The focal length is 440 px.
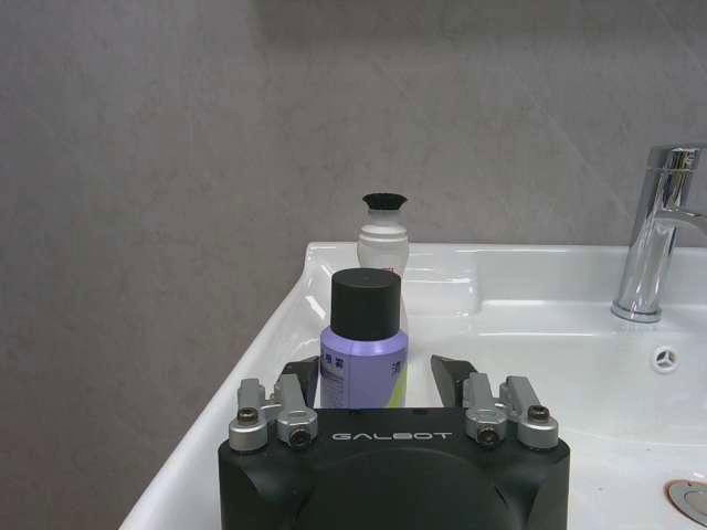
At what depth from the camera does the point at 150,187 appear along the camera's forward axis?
0.585 meters

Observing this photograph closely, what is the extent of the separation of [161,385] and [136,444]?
123 mm

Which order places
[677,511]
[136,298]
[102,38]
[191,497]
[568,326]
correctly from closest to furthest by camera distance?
[191,497]
[677,511]
[568,326]
[102,38]
[136,298]

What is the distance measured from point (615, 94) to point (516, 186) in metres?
0.149

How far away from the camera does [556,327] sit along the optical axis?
1.586ft

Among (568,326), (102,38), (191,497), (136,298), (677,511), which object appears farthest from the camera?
(136,298)

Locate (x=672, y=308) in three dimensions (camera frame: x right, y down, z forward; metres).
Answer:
(0.394, 0.045, 0.536)

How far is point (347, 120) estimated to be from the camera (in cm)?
53.8

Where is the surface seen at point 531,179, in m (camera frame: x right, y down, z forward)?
(0.217, -0.114, 0.533)

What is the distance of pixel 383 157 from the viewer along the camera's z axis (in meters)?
0.545

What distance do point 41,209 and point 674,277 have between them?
85.4 cm

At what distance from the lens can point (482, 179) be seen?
53.8 cm

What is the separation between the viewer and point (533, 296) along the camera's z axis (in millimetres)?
548

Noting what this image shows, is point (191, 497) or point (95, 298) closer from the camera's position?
point (191, 497)

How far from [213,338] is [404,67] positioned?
0.450 m

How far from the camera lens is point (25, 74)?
0.561m

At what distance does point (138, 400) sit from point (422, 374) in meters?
0.490

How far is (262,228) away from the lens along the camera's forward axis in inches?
23.06

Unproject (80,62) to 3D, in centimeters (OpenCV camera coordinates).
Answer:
(-35.4, -27.0, 55.1)

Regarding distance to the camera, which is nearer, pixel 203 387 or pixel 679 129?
pixel 679 129

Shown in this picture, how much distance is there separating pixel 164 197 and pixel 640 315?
0.609m

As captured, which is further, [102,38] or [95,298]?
[95,298]

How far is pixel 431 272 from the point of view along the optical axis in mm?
536
